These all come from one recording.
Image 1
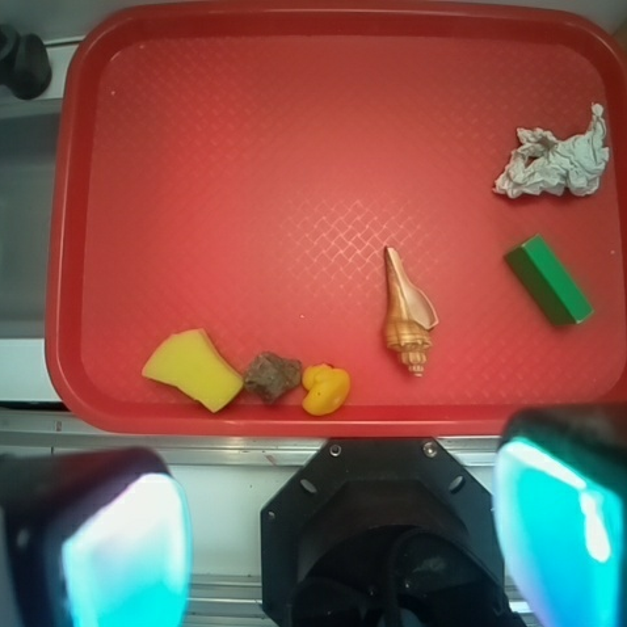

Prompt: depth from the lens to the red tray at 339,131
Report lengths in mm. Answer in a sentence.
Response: Along the camera's viewing axis, the red tray at 339,131 is 295mm out.

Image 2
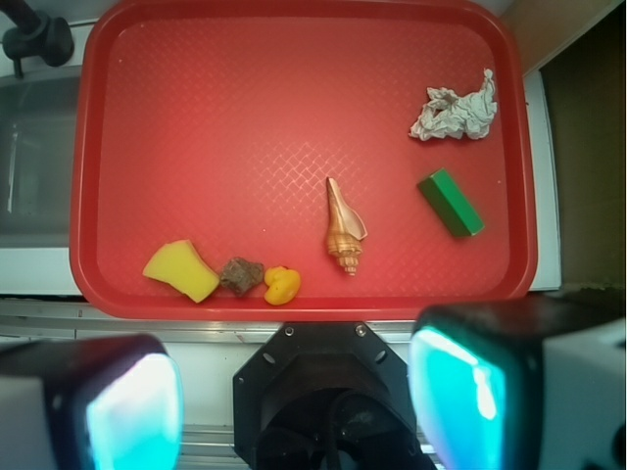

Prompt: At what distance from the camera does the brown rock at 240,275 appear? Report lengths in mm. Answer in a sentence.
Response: Relative to the camera, the brown rock at 240,275 sits at a depth of 268mm.

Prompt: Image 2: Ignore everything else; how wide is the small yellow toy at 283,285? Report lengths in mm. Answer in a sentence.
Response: The small yellow toy at 283,285 is approximately 27mm in width.

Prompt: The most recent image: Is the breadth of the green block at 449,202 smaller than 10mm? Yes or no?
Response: no

